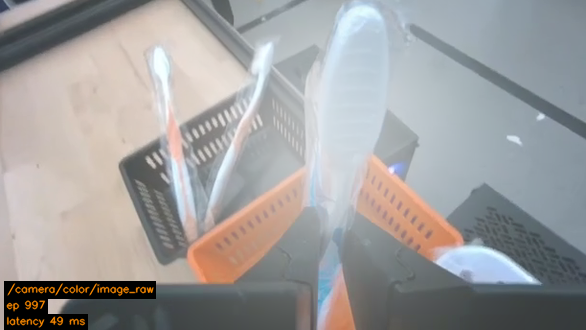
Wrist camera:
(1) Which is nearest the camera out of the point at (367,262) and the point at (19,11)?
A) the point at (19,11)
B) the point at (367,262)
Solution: B) the point at (367,262)
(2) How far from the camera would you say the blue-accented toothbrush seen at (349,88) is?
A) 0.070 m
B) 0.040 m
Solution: A) 0.070 m
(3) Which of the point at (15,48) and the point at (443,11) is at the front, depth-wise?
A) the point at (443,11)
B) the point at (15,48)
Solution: B) the point at (15,48)
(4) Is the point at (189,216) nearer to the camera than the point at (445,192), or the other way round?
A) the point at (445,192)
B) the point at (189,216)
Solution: B) the point at (189,216)
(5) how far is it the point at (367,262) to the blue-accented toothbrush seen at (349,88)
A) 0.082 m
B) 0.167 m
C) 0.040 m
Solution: C) 0.040 m
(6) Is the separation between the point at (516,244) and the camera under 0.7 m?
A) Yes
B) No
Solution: A) Yes
